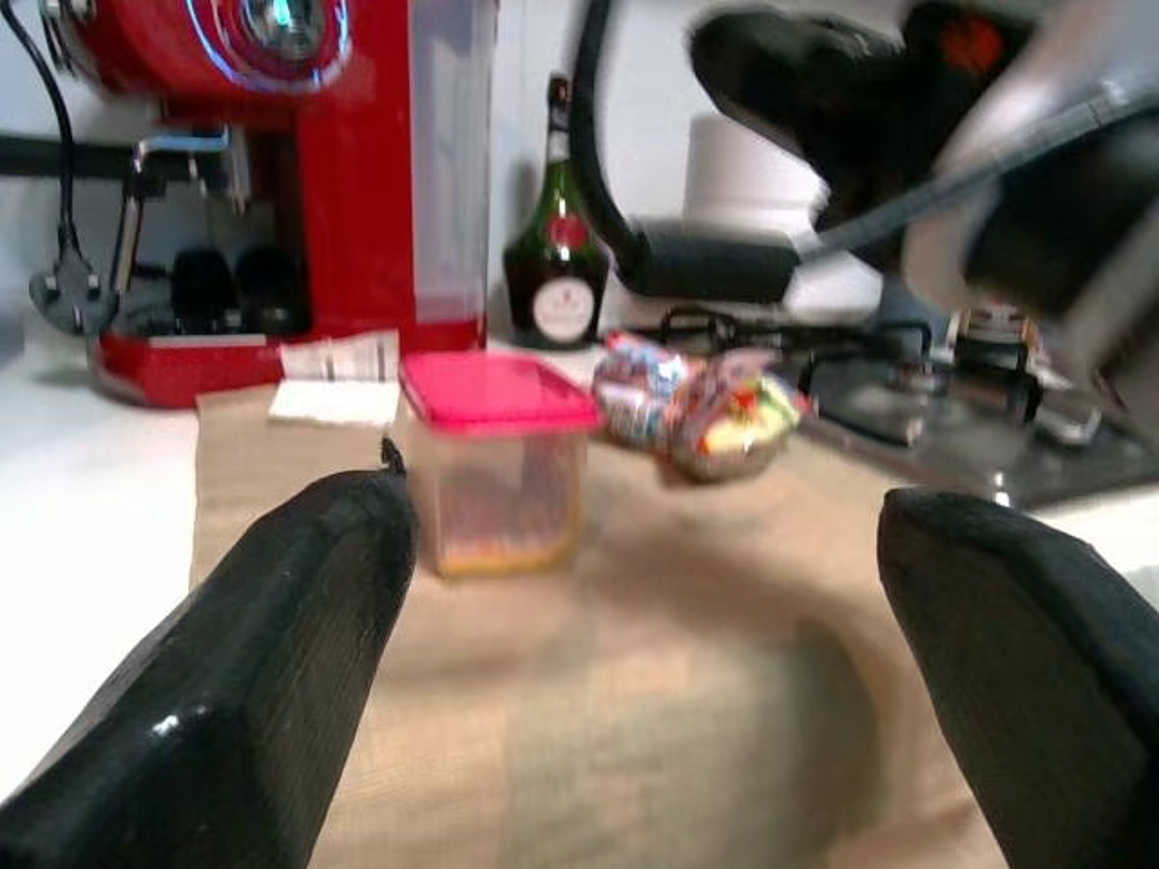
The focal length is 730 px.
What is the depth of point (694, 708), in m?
0.213
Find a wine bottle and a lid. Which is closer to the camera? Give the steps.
Wine bottle: pixel (556, 263), depth ≈ 64.2 cm
Lid: pixel (464, 393), depth ≈ 26.7 cm
Depths: 26.7 < 64.2
Closer: lid
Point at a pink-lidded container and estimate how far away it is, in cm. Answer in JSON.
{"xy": [493, 433], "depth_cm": 24.2}
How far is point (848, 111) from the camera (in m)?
0.177
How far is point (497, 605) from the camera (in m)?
0.251
